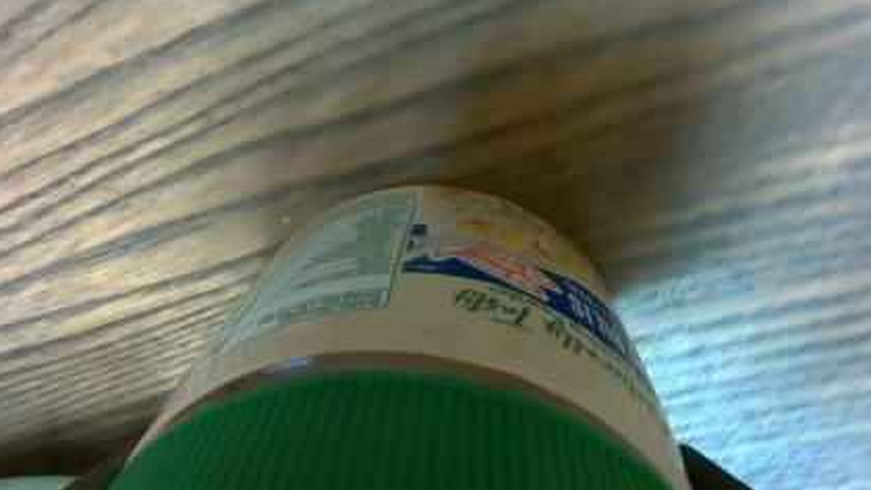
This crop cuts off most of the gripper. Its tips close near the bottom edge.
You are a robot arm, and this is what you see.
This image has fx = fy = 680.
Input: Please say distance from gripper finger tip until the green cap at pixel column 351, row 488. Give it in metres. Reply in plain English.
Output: 0.044m from the fingertips.
